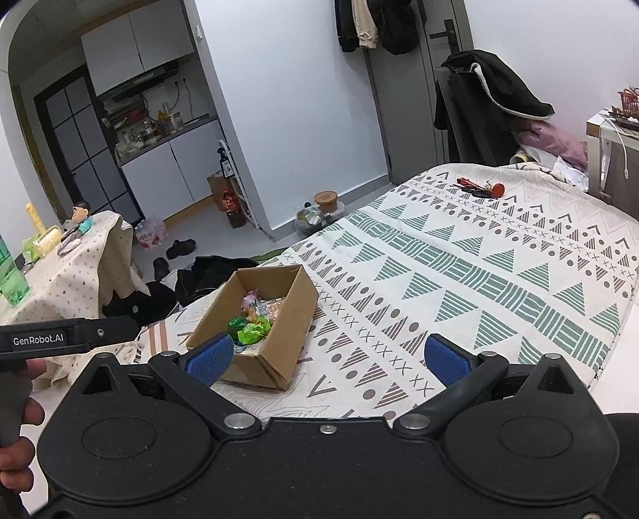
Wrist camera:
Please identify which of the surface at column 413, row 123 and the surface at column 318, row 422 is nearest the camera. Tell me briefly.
It's the surface at column 318, row 422.
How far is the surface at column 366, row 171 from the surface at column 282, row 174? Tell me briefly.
That's roughly 0.60 metres.
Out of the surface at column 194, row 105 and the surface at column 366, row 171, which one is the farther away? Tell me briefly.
The more distant is the surface at column 194, row 105.
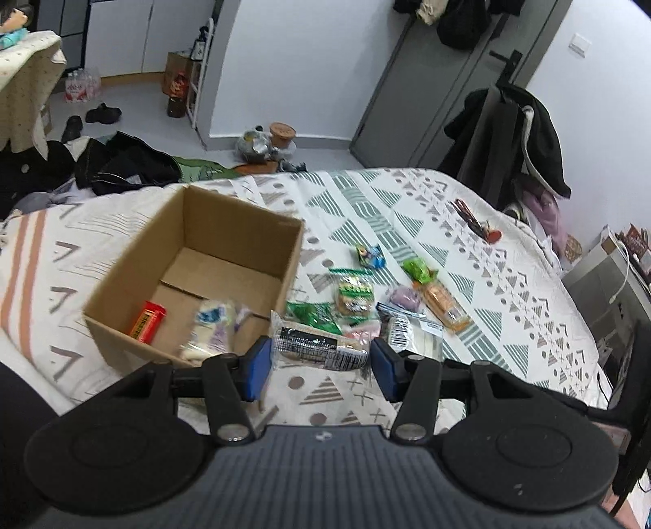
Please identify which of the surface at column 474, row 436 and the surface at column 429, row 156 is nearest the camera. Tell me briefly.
It's the surface at column 474, row 436.
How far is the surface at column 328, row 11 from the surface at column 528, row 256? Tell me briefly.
That's roughly 1.31 metres.
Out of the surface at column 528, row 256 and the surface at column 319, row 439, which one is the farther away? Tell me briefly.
The more distant is the surface at column 528, row 256.
